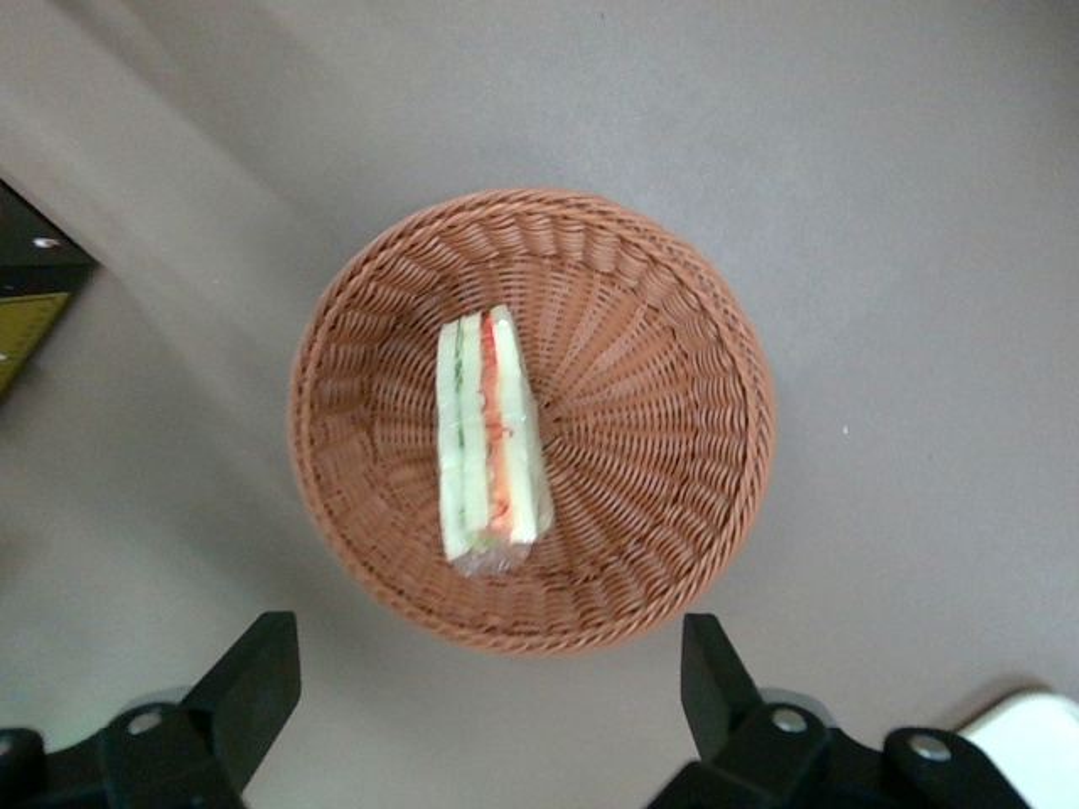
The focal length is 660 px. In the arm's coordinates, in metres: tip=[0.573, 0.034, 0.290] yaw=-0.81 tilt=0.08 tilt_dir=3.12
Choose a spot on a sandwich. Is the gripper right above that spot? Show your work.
Sandwich: pixel (491, 439)
Where the gripper would land: (546, 402)
Error right in the image ≈ -0.026 m
Error up in the image ≈ -0.004 m
Image right, in the arm's axes = (cos(yaw), sin(yaw)) = (cos(-0.81), sin(-0.81)) = (0.689, -0.724)
Image up, in the arm's axes = (-sin(yaw), cos(yaw)) = (0.724, 0.689)
Move = error right * image right + error up * image up = -0.026 * (0.689, -0.724) + (-0.004) * (0.724, 0.689) = (-0.021, 0.016) m
Goal = tip + move = (0.573, 0.034) + (-0.021, 0.016) = (0.552, 0.050) m
Distance to move = sqrt((-0.021)^2 + 0.016^2) = 0.026 m
Lined up (within 0.02 m)? 0.026 >= 0.02, so no
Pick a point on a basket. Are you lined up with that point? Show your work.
Basket: pixel (675, 388)
Where the gripper would land: (546, 402)
Error right in the image ≈ 0.083 m
Error up in the image ≈ 0.008 m
Image right, in the arm's axes = (cos(yaw), sin(yaw)) = (cos(-0.81), sin(-0.81)) = (0.689, -0.724)
Image up, in the arm's axes = (-sin(yaw), cos(yaw)) = (0.724, 0.689)
Move = error right * image right + error up * image up = 0.083 * (0.689, -0.724) + 0.008 * (0.724, 0.689) = (0.063, -0.055) m
Goal = tip + move = (0.573, 0.034) + (0.063, -0.055) = (0.636, -0.021) m
Distance to move = sqrt(0.063^2 + (-0.055)^2) = 0.084 m
Lined up (within 0.02 m)? 0.084 >= 0.02, so no
